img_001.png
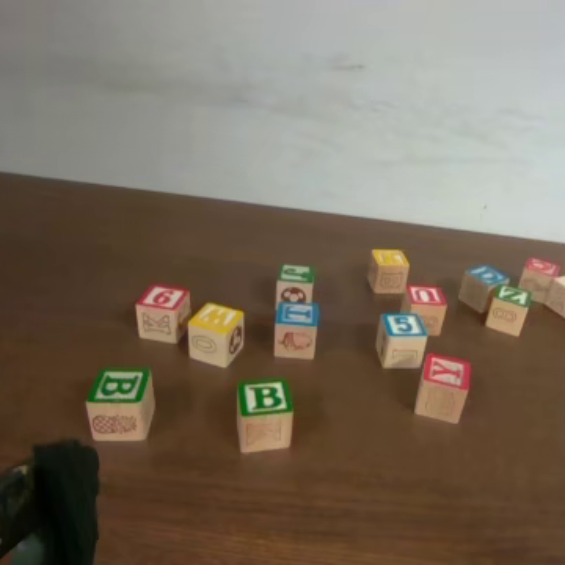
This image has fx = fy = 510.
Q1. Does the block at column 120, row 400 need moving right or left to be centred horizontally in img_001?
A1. right

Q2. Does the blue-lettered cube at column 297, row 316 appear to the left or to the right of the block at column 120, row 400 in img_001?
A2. right

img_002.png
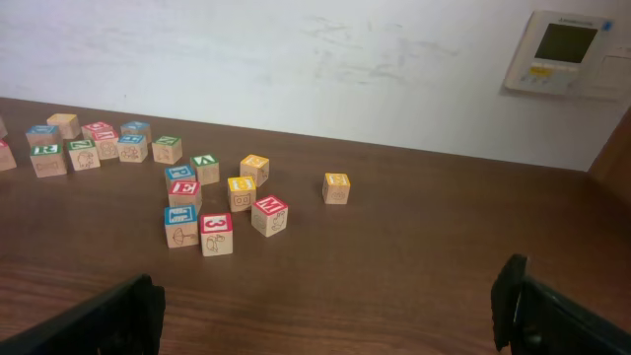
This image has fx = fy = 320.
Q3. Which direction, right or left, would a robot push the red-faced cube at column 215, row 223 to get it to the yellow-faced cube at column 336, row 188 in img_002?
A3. right

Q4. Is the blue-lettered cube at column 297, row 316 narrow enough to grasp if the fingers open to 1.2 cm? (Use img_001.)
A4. no

